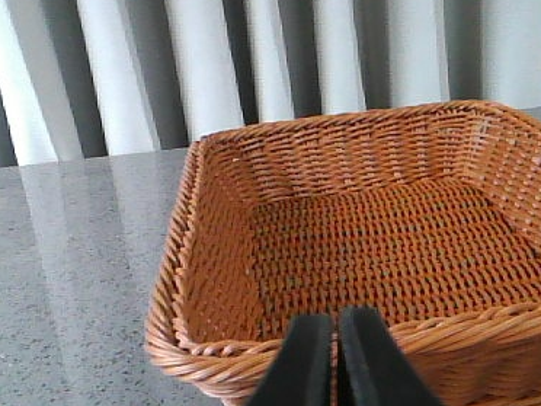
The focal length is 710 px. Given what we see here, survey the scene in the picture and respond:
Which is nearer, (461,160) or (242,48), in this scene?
(461,160)

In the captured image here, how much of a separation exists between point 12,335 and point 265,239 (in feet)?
0.523

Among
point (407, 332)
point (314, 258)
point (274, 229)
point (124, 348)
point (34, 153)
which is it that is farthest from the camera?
point (34, 153)

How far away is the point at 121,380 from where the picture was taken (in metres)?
0.366

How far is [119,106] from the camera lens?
762 mm

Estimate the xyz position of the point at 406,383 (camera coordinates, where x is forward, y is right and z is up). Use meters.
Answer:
(0.087, 0.017, -0.022)

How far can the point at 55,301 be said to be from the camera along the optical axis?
45.9 centimetres

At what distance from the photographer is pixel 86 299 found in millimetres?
458

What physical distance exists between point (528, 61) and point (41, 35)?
50.5 cm

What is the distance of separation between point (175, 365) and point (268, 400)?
0.167 metres

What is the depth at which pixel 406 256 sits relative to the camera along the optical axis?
0.428 m

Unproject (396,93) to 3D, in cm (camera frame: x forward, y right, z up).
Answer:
(76.2, 13.6, 11.9)

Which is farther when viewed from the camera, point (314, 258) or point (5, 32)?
point (5, 32)

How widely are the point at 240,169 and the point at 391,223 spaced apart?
13.0 cm

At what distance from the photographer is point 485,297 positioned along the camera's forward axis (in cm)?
36.9

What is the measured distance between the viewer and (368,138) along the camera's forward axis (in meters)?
0.546

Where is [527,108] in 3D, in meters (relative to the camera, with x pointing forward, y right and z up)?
(0.765, 0.284, 0.105)

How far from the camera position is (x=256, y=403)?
0.282ft

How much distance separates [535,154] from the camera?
1.453 ft

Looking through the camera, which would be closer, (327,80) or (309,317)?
(309,317)

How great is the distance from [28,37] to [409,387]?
715 millimetres

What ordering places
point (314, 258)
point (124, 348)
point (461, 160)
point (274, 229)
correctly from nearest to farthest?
point (124, 348) → point (314, 258) → point (274, 229) → point (461, 160)

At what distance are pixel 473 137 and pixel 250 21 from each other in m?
0.293
